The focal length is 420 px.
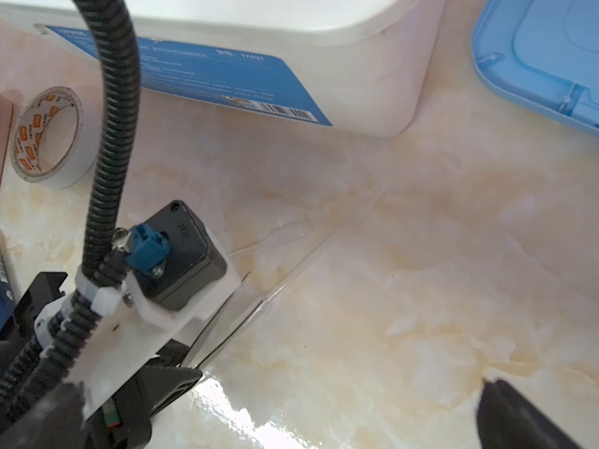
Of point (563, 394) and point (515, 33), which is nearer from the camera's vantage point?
point (563, 394)

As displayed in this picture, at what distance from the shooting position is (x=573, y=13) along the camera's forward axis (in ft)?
0.841

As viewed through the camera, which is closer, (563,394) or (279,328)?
(563,394)

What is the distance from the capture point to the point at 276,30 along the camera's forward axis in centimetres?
13.0

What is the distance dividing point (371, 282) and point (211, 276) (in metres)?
0.129

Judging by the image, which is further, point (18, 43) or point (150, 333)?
point (18, 43)

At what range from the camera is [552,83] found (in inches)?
10.10

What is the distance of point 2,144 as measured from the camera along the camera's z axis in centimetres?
41.5

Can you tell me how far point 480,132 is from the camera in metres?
0.270

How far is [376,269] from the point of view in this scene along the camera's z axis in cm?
27.9

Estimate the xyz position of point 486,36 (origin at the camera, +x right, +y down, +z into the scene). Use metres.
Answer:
(0.123, -0.117, 0.270)

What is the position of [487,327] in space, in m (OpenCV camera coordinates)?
(0.107, 0.053, 0.254)

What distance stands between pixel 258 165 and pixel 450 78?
0.489 ft

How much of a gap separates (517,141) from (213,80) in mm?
195

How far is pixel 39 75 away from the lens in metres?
0.425

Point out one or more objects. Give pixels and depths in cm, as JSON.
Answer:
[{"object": "white bin", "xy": [384, 78], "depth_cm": 19.5}]

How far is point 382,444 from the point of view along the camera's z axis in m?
0.263

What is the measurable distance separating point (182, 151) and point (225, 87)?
92mm
